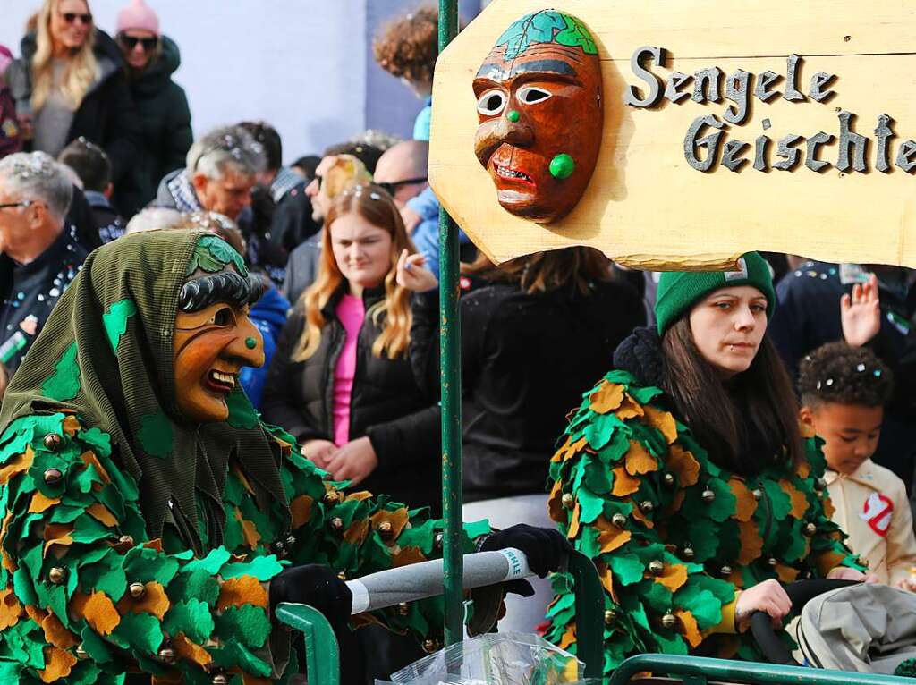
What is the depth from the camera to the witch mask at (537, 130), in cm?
534.0
